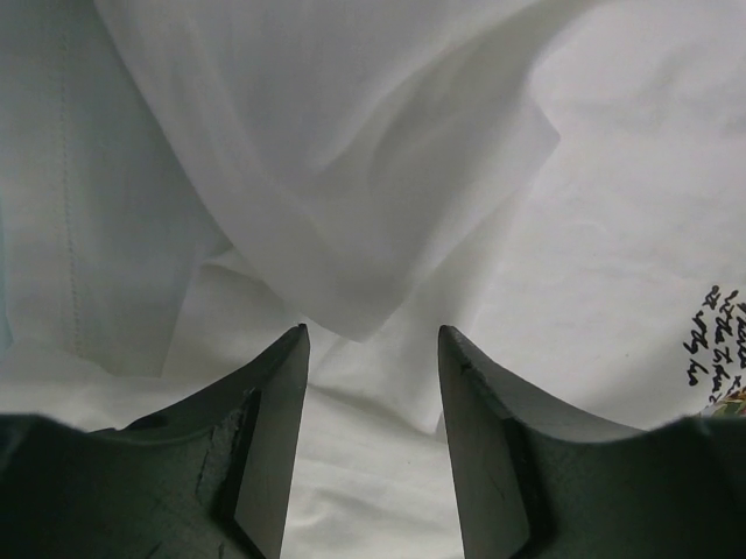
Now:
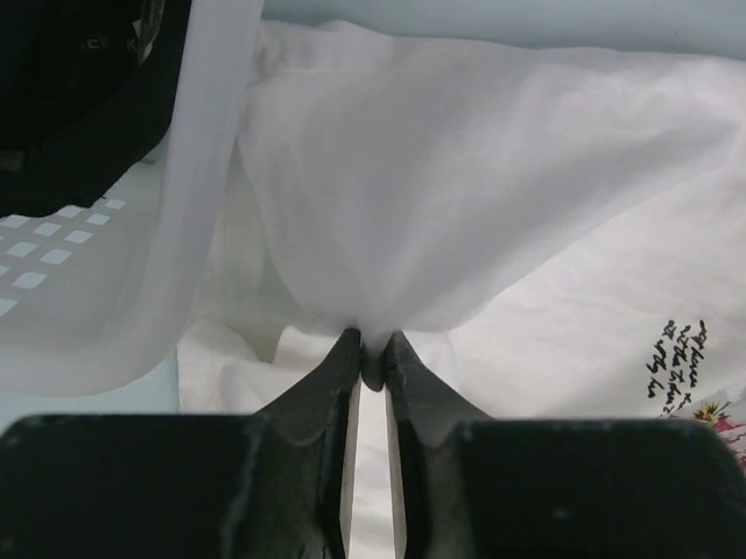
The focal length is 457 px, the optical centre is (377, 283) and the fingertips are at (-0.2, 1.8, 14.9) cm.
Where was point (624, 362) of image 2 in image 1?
[657, 343]
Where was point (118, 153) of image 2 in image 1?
out of view
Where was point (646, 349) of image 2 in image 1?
[683, 325]
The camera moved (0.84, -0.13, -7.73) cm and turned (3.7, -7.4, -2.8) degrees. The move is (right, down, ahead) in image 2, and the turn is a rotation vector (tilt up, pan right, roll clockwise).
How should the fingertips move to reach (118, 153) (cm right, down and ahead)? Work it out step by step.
Match in image 1: out of view, so can't triangulate
Depth by eye ≈ 13.6 cm
Right of the camera = (x - centre x) * depth / focal length = (118 - 377) * 13.6 / 457 = -7.7 cm
Down from the camera = (y - centre y) * depth / focal length = (153 - 283) * 13.6 / 457 = -3.9 cm
From the fingertips = (right, down, depth) - fingertips = (-7.7, -3.9, 13.6) - (-0.2, 1.8, 14.9) = (-7.5, -5.7, -1.3) cm
Between the fingers? no
